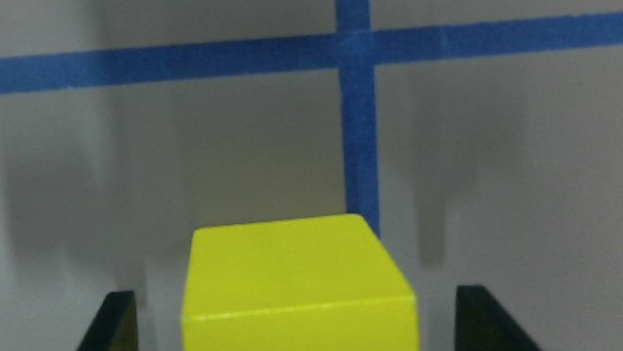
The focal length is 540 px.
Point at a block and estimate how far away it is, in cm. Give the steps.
Pixel: (296, 302)
Edges: (184, 301), (414, 301)
Size in the image = 414 - 184 = 230 px
Physical size ≈ 4.9 cm
Depth = focal length × physical size / size in the image = 540 × 4.9 / 230 = 11.5 cm
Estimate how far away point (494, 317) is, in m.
0.123
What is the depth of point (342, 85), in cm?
15.8
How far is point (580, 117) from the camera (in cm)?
16.4
